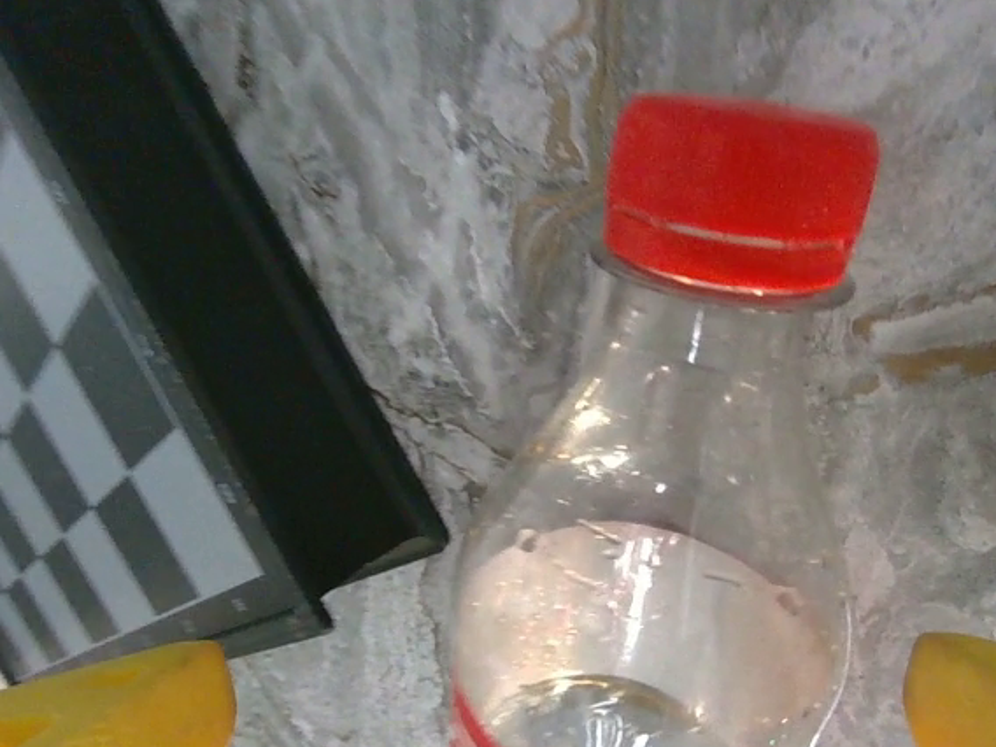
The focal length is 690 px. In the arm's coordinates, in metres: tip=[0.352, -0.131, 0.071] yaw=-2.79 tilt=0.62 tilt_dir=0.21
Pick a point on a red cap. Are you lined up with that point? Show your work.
Red cap: at (733, 193)
Where the gripper would land if lowered straight down: (728, 510)
Offset right in the picture ~ 0.009 m
Offset up in the picture ~ 0.062 m
Picture right, in the arm's axes = (cos(yaw), sin(yaw)) = (cos(-2.79), sin(-2.79)) = (-0.939, -0.344)
Picture up, in the arm's axes = (-sin(yaw), cos(yaw)) = (0.344, -0.939)
Move = offset right * picture right + offset up * picture up = 0.009 * (-0.939, -0.344) + 0.062 * (0.344, -0.939) = (0.013, -0.061) m
New position = tip + move = (0.352, -0.131) + (0.013, -0.061) = (0.365, -0.192) m
Length of the move = sqrt(0.013**2 + (-0.061)**2) = 0.062 m
Lined up (within 0.02 m)? 0.062 >= 0.02, so no
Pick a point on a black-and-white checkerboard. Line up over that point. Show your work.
Black-and-white checkerboard: at (123, 533)
Where the gripper would land if lowered straight down: (728, 510)
Offset right in the picture ~ -0.172 m
Offset up in the picture ~ -0.038 m
Picture right, in the arm's axes = (cos(yaw), sin(yaw)) = (cos(-2.79), sin(-2.79)) = (-0.939, -0.344)
Picture up, in the arm's axes = (-sin(yaw), cos(yaw)) = (0.344, -0.939)
Move = offset right * picture right + offset up * picture up = -0.172 * (-0.939, -0.344) + (-0.038) * (0.344, -0.939) = (0.148, 0.095) m
New position = tip + move = (0.352, -0.131) + (0.148, 0.095) = (0.500, -0.036) m
Length of the move = sqrt(0.148**2 + 0.095**2) = 0.176 m
Lined up already (within 0.02 m)? 0.176 >= 0.02, so no
